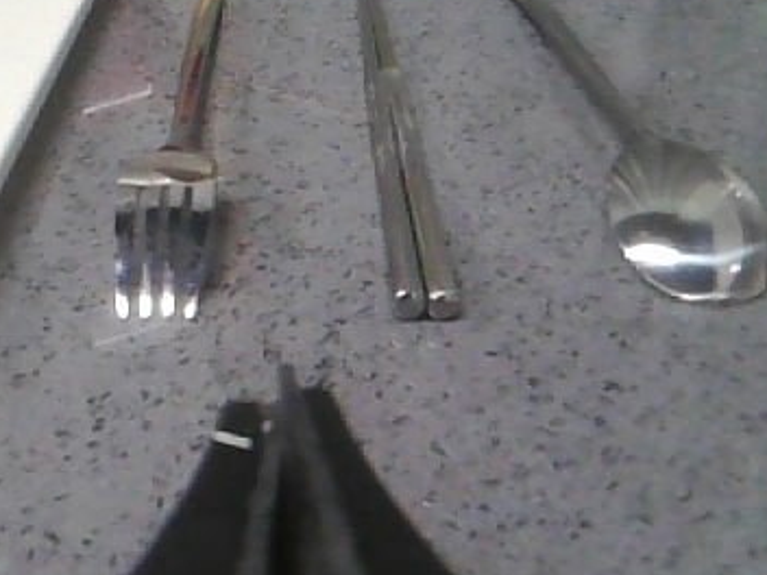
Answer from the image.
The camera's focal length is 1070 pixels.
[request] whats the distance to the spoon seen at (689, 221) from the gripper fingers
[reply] Around 6.7 inches, I'd say.
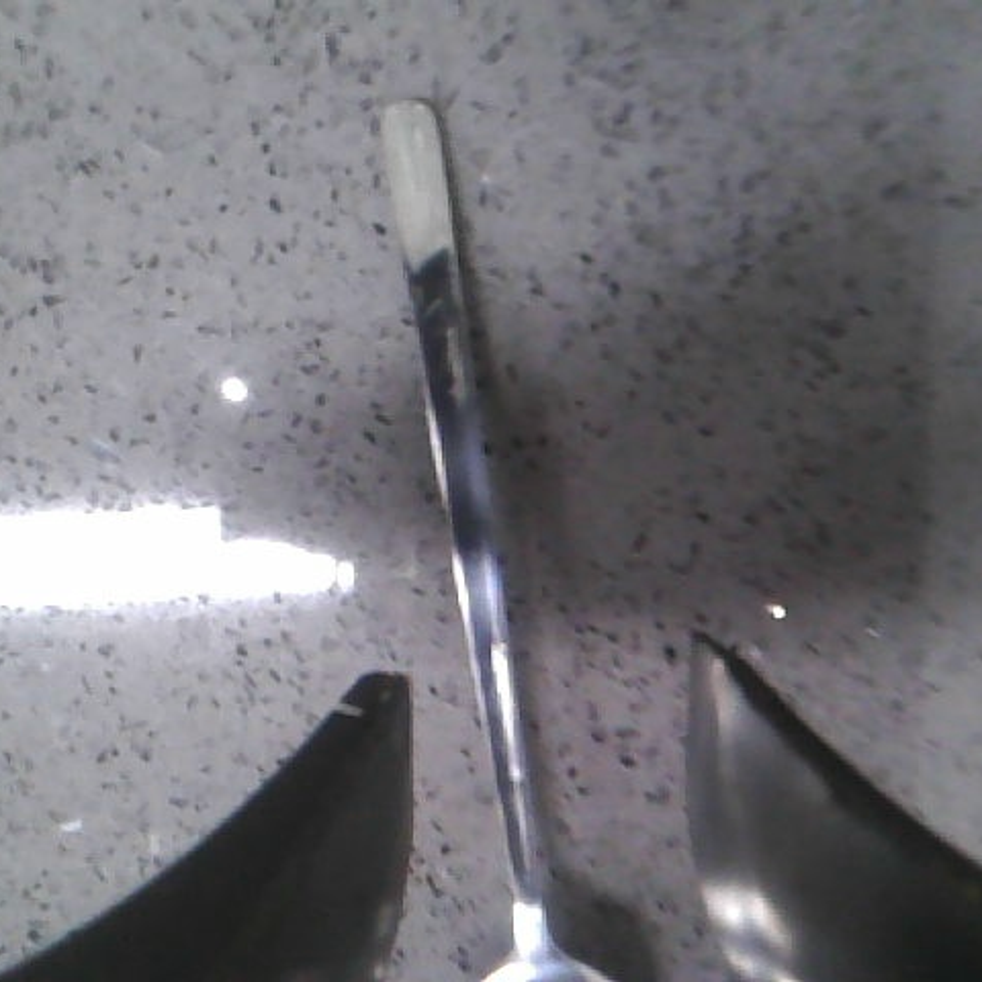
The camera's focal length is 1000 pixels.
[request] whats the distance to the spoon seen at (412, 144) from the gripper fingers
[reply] Around 3.7 inches, I'd say.
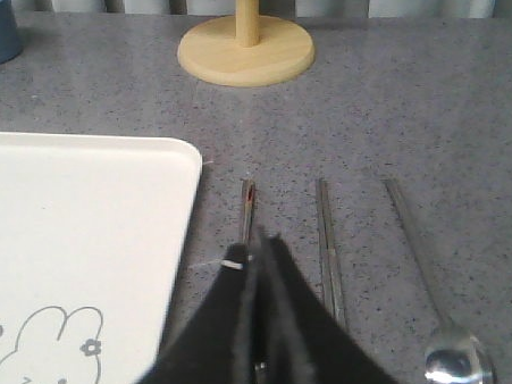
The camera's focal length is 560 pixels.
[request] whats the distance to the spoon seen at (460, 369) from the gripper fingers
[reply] Around 9.4 inches, I'd say.
